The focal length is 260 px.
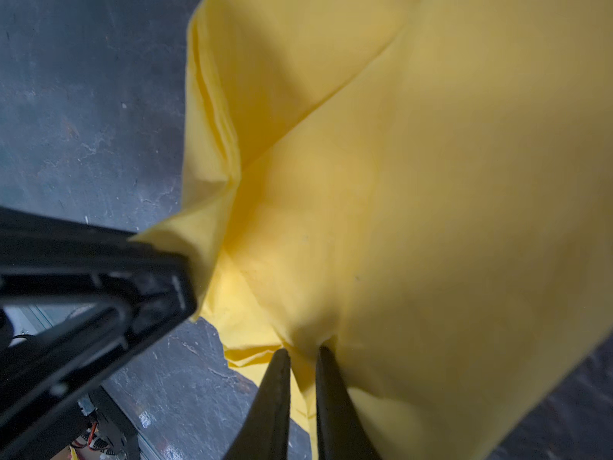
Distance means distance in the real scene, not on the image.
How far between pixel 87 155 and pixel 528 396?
8.95 inches

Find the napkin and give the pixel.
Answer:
(419, 199)

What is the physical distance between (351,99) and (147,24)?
0.096 m

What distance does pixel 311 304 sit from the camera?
3.46 inches

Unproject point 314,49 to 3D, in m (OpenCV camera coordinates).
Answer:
(0.002, -0.041, 0.061)

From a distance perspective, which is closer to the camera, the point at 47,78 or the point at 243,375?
the point at 243,375

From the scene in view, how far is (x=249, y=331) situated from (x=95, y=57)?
14.6 cm

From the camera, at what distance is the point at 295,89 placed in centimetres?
6.7

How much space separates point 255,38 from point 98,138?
131 millimetres

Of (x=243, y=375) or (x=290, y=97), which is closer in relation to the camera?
(x=290, y=97)

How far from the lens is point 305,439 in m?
0.119

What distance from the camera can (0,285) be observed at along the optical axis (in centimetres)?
4.4

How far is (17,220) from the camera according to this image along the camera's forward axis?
5.3 centimetres

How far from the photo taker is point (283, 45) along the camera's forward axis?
2.51 inches

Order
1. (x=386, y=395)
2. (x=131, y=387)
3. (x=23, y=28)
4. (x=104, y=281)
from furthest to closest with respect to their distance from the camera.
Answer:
(x=131, y=387) → (x=23, y=28) → (x=386, y=395) → (x=104, y=281)

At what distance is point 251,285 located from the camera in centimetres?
9.9

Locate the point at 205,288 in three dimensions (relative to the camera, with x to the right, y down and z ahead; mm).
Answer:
(-27, 14, 69)

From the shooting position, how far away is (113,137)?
0.444 feet
